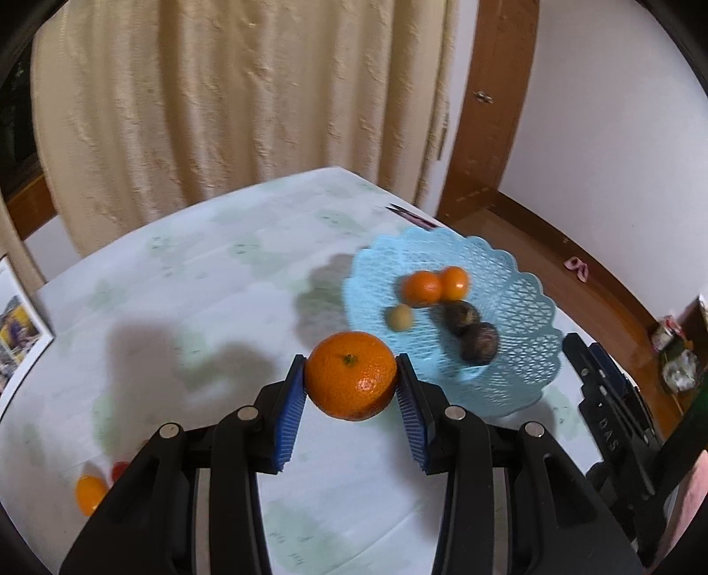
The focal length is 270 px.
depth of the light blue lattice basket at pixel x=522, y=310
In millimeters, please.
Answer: The light blue lattice basket at pixel x=522, y=310 sits about 256 mm away.
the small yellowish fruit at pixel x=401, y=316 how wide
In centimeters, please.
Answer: Around 2.8 cm, I'd say.
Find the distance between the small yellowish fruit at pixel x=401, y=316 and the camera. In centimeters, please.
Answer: 25.0 cm or so.
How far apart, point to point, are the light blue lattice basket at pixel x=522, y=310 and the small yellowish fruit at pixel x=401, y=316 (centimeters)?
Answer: About 14.2 cm.
